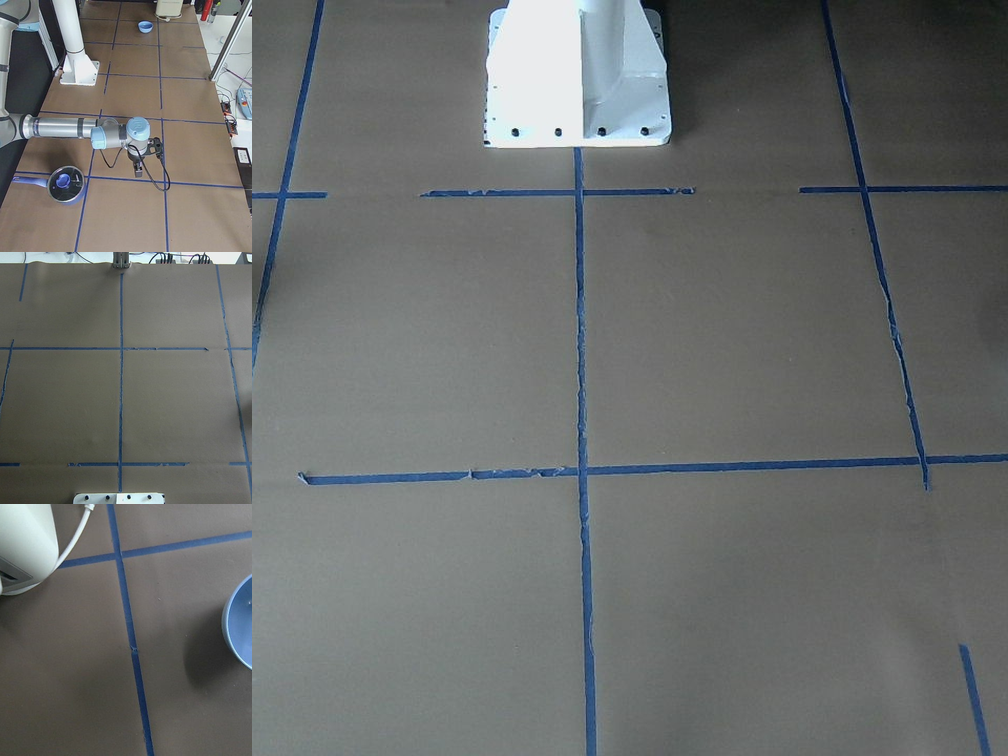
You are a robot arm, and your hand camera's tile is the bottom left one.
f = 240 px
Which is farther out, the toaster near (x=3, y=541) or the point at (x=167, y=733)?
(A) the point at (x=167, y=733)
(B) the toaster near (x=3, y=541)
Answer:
A
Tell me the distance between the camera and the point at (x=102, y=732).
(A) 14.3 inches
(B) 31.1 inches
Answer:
A
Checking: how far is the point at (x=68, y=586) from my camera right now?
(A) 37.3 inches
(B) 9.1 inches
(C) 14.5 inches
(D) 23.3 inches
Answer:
C
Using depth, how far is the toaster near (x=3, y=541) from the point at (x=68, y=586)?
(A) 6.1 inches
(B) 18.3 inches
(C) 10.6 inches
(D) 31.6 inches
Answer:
A
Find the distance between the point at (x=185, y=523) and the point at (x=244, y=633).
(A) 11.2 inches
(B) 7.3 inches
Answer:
B
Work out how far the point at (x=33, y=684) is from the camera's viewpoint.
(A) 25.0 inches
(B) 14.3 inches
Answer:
B
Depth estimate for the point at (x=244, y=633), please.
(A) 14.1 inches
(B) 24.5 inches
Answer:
A
